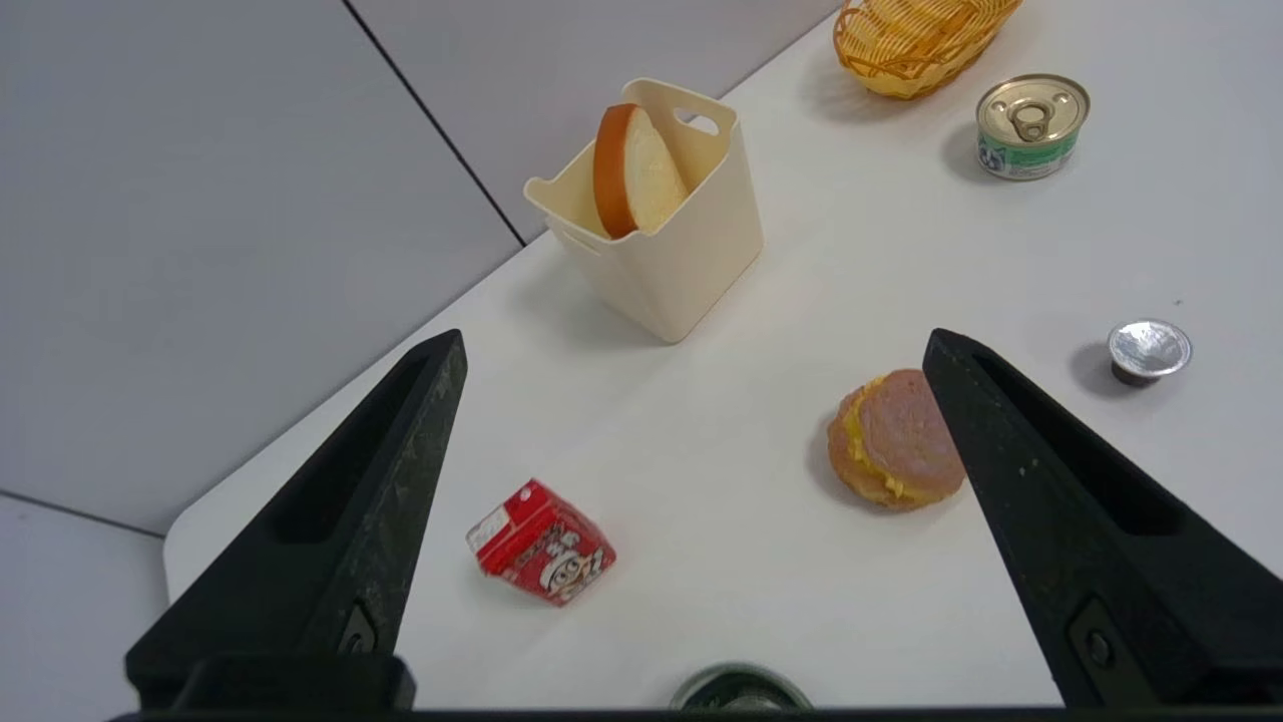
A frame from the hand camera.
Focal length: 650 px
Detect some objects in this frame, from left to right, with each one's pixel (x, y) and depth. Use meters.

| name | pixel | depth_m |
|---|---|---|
| red milk carton | [536, 540] | 0.341 |
| bread slice | [637, 183] | 0.401 |
| cream plastic bin | [666, 281] | 0.413 |
| yellow wicker basket | [904, 49] | 0.511 |
| tin can | [1029, 125] | 0.422 |
| silver coffee capsule | [1143, 352] | 0.341 |

